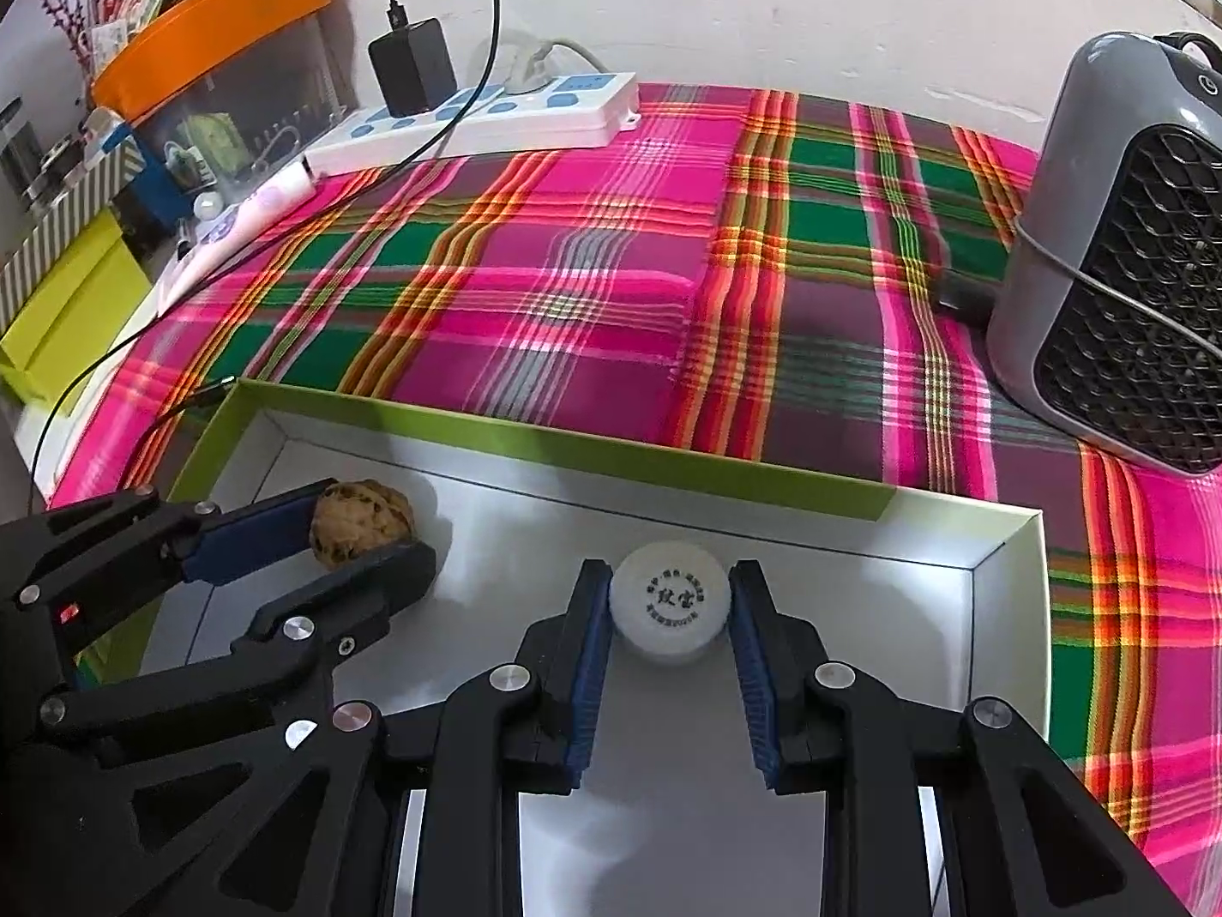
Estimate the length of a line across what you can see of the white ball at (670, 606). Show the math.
Real span ≈ 2.8 cm
Edges: (670, 539), (670, 664)
Span in the image = 664 − 539 = 125 px
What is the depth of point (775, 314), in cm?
18.1
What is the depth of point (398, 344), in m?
0.187
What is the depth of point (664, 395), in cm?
16.4
